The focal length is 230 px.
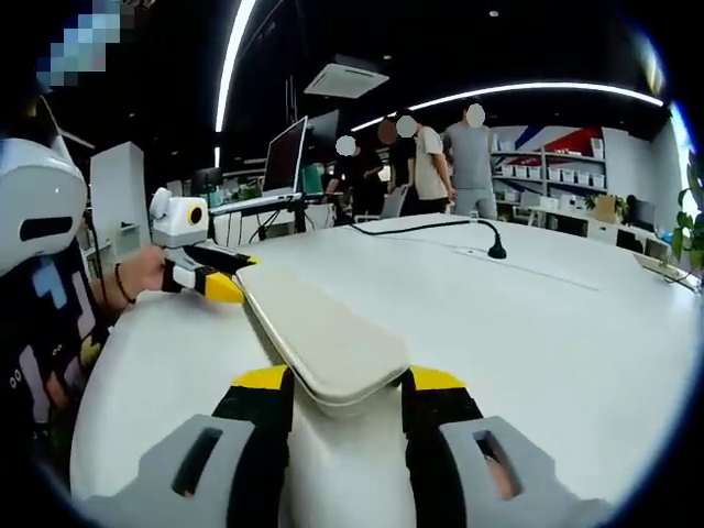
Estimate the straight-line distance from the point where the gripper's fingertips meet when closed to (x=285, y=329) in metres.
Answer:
0.054

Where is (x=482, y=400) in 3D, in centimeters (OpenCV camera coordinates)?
(8.0, 8.3, 10.5)

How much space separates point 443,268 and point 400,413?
0.259m

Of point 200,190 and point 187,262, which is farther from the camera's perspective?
point 200,190

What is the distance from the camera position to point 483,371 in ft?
0.421

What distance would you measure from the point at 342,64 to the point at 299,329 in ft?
10.034

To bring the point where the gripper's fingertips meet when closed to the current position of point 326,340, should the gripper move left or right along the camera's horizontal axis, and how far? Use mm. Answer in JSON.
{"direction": "left", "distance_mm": 24}

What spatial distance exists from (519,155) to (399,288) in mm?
5038

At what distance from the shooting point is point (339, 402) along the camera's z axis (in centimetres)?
8.3

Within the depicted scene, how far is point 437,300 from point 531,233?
615mm

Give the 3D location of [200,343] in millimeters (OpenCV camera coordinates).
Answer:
(-139, 75, 174)

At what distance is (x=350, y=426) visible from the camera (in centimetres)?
10.3

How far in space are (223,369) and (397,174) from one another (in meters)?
2.339

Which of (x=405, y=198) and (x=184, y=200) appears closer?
(x=184, y=200)

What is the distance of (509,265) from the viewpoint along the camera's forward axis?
0.321 metres

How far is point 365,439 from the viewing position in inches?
3.70

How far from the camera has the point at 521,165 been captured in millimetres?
3337

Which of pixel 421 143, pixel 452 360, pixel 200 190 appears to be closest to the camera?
pixel 452 360

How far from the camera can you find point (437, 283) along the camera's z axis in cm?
28.2

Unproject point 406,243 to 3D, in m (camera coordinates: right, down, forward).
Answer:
(0.126, -0.044, 0.499)

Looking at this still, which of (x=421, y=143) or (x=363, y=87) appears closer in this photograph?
(x=421, y=143)

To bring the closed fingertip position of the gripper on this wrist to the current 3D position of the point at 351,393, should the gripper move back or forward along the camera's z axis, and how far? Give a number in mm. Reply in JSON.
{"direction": "back", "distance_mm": 43}

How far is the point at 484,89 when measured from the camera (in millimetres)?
2314

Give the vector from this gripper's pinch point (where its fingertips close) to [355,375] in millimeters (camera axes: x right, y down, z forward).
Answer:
(-9, -6, -34)

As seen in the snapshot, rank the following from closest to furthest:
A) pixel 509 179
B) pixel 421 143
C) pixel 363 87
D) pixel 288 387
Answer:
pixel 288 387 → pixel 421 143 → pixel 363 87 → pixel 509 179

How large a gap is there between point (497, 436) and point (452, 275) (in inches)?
10.90

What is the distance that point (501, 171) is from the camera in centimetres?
374.1
